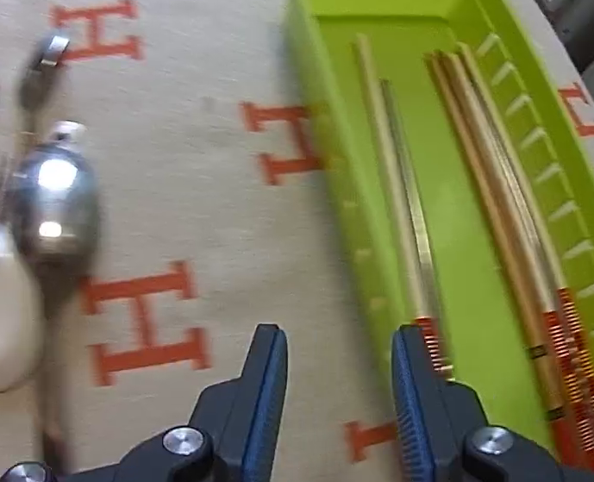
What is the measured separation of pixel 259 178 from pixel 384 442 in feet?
0.408

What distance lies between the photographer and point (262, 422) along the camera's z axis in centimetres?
8.8

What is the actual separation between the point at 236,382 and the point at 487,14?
24.8cm

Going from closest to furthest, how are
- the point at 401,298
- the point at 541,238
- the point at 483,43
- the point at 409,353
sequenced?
1. the point at 409,353
2. the point at 401,298
3. the point at 541,238
4. the point at 483,43

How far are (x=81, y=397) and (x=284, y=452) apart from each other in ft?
0.264

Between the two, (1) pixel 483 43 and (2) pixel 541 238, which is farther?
(1) pixel 483 43

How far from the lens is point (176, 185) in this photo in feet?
0.734

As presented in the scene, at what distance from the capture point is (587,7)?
0.630 meters

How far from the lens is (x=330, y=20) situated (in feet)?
0.884

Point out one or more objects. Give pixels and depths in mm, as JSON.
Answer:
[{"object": "green tray", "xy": [322, 69], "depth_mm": 202}]

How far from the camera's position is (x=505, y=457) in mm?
73

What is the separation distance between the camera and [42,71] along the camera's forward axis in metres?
0.225

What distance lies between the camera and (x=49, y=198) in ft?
0.637

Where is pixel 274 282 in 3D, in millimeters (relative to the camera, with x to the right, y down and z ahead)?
(-9, 17, 218)

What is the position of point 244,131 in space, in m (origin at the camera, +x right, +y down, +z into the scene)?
(-0.024, -0.050, 0.239)

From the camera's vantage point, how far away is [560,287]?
23.4cm

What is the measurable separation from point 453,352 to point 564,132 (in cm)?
11.5

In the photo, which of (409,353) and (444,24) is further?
(444,24)
